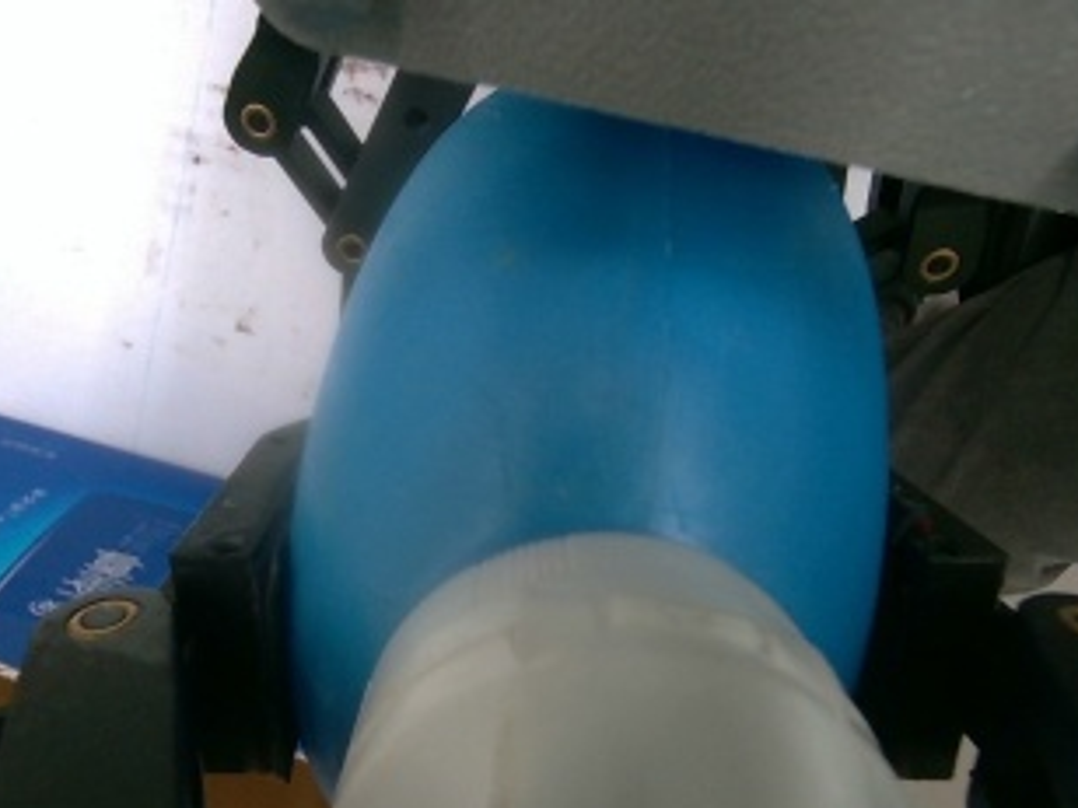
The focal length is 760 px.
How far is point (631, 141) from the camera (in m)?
0.077
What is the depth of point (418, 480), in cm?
7.1
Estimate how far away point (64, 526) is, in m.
0.303
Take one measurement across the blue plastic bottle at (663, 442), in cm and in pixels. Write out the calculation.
Physical size ≈ 6.0 cm
Edge pixels: (309, 442), (883, 442)
Size in pixels = 883 - 309 = 574 px
